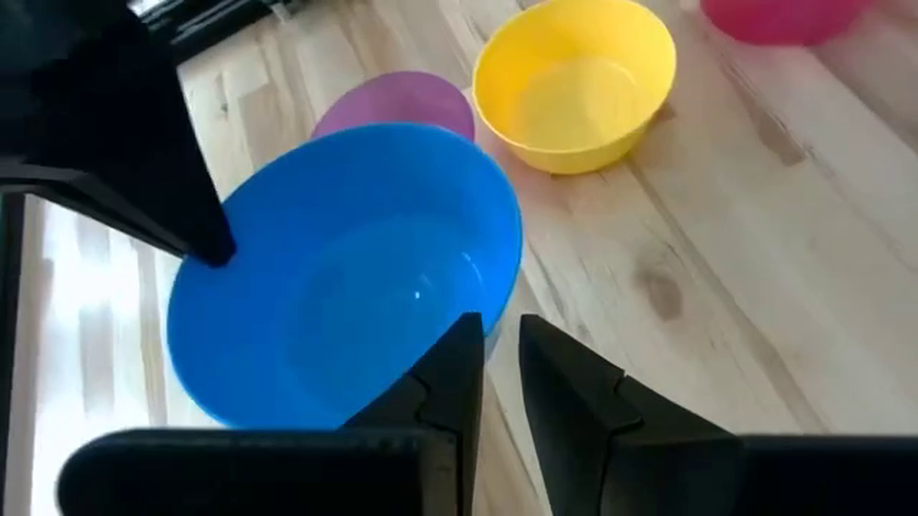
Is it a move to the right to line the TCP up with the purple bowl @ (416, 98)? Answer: No
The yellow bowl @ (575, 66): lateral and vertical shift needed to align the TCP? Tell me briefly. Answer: About 70 mm right and 75 mm up.
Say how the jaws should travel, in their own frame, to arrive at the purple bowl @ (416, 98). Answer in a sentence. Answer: The hand-frame displacement from the fingertips to the purple bowl @ (416, 98) is 43 mm left, 54 mm up and 251 mm forward.
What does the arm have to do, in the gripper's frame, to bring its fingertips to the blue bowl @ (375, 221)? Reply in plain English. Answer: 47 mm left, 6 mm up and 90 mm forward to reach the blue bowl @ (375, 221).
